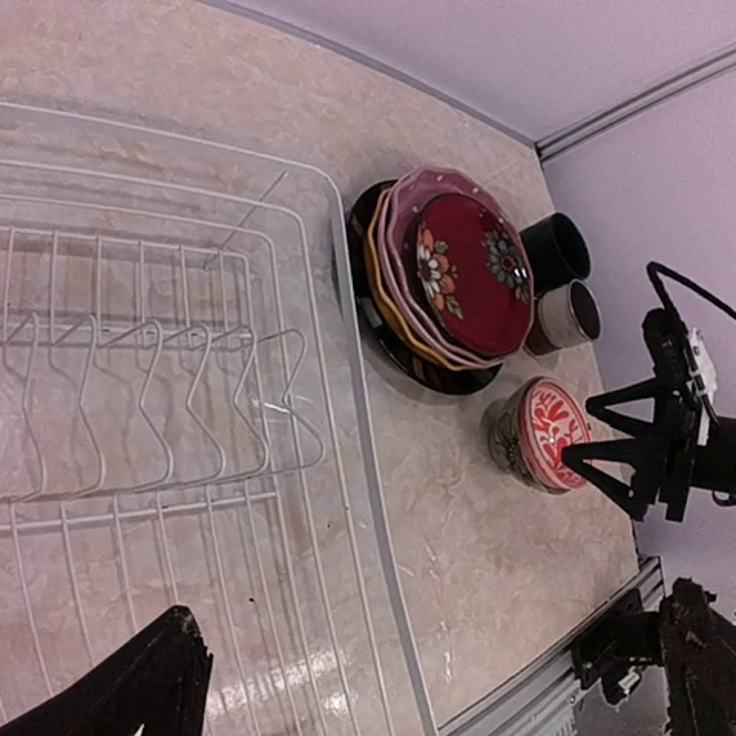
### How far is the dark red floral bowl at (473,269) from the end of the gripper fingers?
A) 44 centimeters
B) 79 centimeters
A)

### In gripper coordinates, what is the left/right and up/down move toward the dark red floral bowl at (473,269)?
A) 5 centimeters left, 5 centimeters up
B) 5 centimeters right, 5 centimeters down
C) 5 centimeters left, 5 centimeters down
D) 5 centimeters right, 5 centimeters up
B)

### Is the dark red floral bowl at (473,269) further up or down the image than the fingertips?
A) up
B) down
A)

